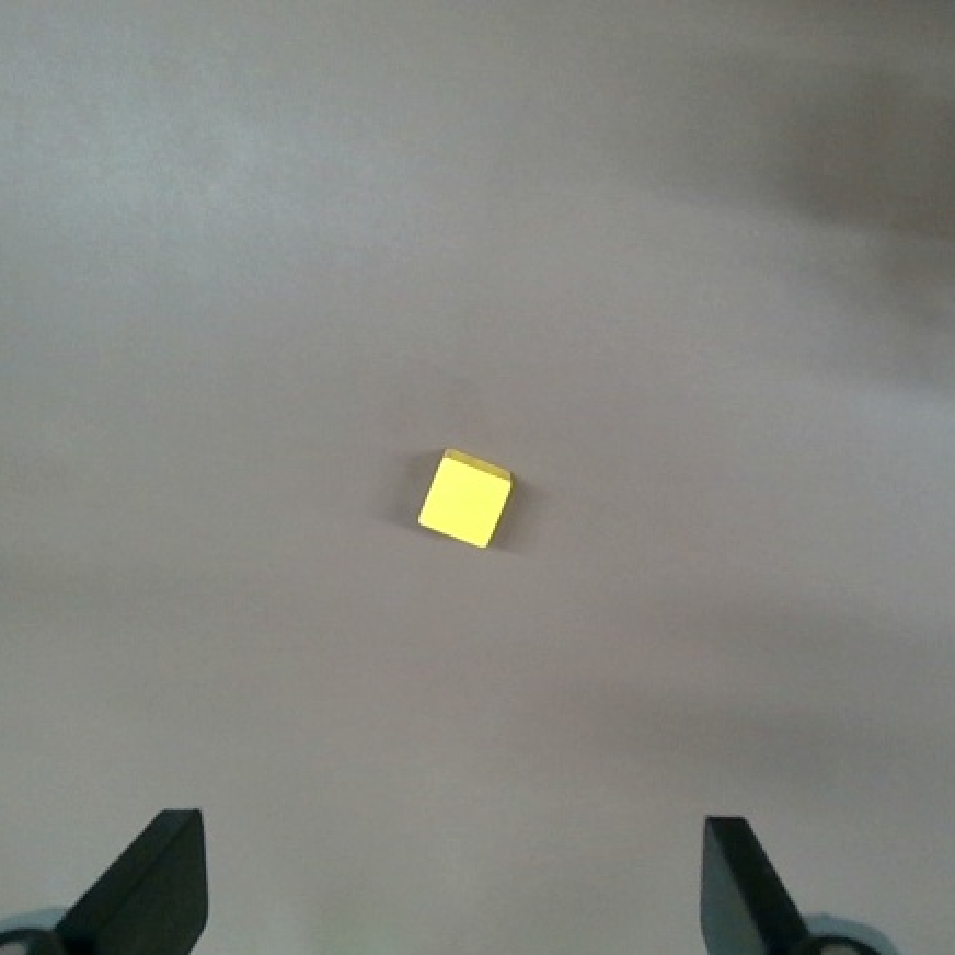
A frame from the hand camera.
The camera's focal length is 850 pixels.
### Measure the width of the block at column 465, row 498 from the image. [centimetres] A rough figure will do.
5

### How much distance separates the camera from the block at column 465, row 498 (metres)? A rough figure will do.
0.57

